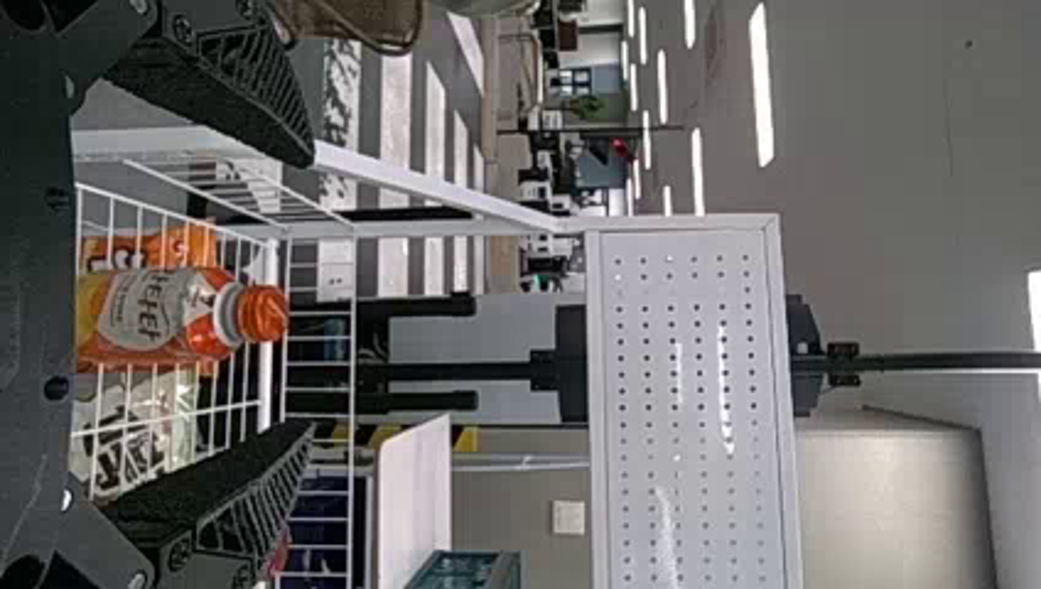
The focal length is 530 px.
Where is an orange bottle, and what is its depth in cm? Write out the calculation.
Pixel: (163, 317)
Edges: (181, 268), (181, 361)
Span in pixels = 361 - 268 = 93 px
Physical span: about 6.1 cm
Distance from the camera = focal length * physical span / span in pixels = 530 * 6.1 / 93 = 34.8 cm
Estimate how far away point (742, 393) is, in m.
0.515
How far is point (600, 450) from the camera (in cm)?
52.1
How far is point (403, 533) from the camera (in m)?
1.318
